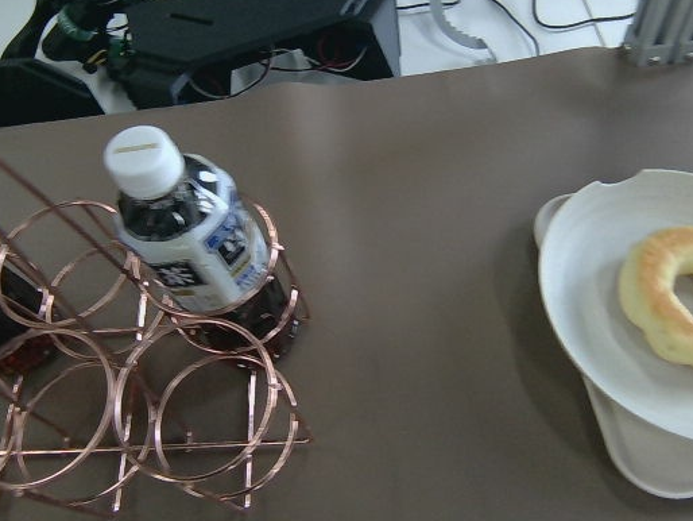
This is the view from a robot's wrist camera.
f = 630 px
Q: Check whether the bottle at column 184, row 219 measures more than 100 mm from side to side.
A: No
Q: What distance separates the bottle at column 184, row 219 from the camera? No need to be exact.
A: Approximately 12 in
